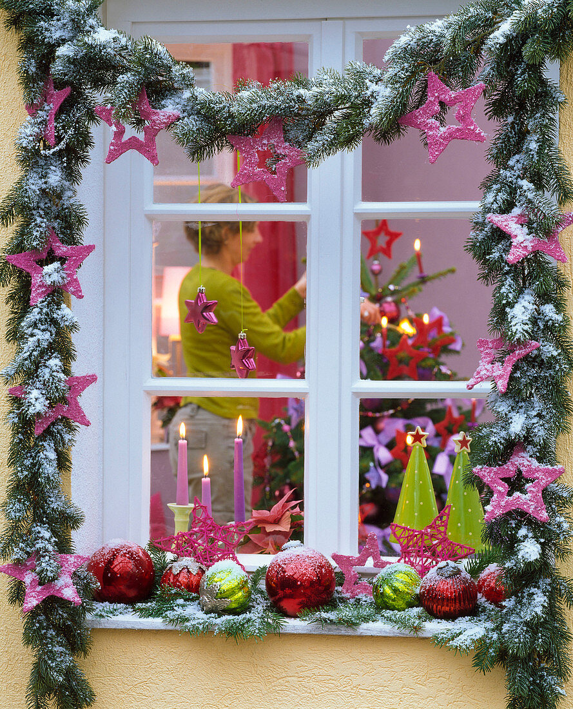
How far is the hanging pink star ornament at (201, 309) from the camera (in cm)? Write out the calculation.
Edge pixels: (201, 286), (201, 333)
Actual size ~ 8.5 cm
Size in pixels = 333 - 286 = 47 px
Focal length ~ 1990 px
Distance from the camera = focal length * actual size / size in pixels = 1990 * 8.5 / 47 = 359.9 cm
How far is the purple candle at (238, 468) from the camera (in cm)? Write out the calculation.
Edge pixels: (238, 417), (240, 521)
Actual size ~ 19.3 cm
Size in pixels = sqrt((240 - 238)**2 + (521 - 417)**2) = 104 px
Distance from the camera = focal length * actual size / size in pixels = 1990 * 19.3 / 104 = 369.3 cm
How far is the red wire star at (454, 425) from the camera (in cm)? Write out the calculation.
Edge pixels: (463, 415), (440, 448)
Actual size ~ 8.2 cm
Size in pixels = sqrt((463 - 440)**2 + (448 - 415)**2) = 40 px
Distance from the camera = focal length * actual size / size in pixels = 1990 * 8.2 / 40 = 407.9 cm
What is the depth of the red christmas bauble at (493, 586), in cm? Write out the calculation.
Edge pixels: (495, 563), (495, 604)
Actual size ~ 7.1 cm
Size in pixels = 604 - 563 = 41 px
Distance from the camera = focal length * actual size / size in pixels = 1990 * 7.1 / 41 = 344.6 cm
